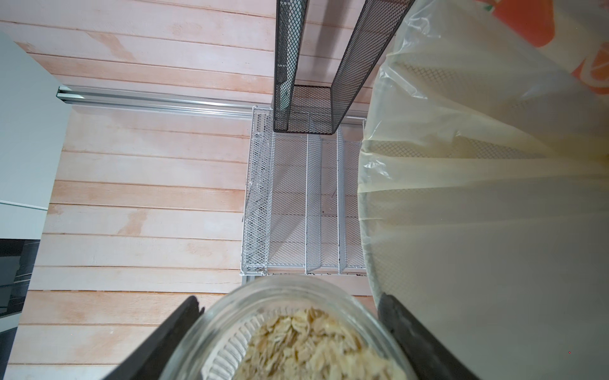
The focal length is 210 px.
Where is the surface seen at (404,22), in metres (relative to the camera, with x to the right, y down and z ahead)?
(0.081, -0.111, 0.152)

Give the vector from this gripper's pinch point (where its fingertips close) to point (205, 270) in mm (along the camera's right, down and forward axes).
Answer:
(-215, 139, 427)

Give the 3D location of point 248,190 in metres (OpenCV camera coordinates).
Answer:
(-0.094, 0.006, 0.458)

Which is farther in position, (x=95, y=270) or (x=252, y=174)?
(x=95, y=270)

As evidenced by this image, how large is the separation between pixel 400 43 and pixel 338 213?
40.7 cm

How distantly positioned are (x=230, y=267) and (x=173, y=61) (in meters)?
0.47

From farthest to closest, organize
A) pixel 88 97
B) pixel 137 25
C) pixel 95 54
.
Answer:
pixel 88 97 > pixel 95 54 > pixel 137 25

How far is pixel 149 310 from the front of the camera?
0.50 m

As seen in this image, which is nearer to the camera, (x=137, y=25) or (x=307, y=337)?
(x=307, y=337)

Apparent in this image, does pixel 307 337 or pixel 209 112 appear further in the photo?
pixel 209 112

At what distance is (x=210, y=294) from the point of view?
51.1 cm

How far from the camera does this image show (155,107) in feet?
1.94

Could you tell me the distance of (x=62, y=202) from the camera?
533 mm

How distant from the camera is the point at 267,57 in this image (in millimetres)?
467

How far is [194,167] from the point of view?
577 millimetres

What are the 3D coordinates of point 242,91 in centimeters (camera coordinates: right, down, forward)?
(-13.2, -23.8, 56.8)

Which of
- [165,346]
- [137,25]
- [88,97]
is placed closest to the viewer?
[165,346]

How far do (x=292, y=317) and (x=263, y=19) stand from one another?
465mm

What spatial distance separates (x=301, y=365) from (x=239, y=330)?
0.086 feet

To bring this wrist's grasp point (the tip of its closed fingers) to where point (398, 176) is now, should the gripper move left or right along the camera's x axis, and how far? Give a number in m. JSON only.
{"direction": "right", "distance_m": 0.103}

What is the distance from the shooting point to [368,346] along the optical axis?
0.236 ft

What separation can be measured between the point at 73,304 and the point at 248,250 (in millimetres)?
429

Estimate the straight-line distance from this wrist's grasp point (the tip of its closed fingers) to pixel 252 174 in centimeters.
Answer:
38.7

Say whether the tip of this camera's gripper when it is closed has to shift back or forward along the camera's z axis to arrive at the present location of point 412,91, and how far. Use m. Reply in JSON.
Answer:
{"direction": "forward", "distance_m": 0.080}

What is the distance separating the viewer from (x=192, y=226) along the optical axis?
54.3 cm

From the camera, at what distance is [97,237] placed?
52.2cm

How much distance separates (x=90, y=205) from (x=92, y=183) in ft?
0.18
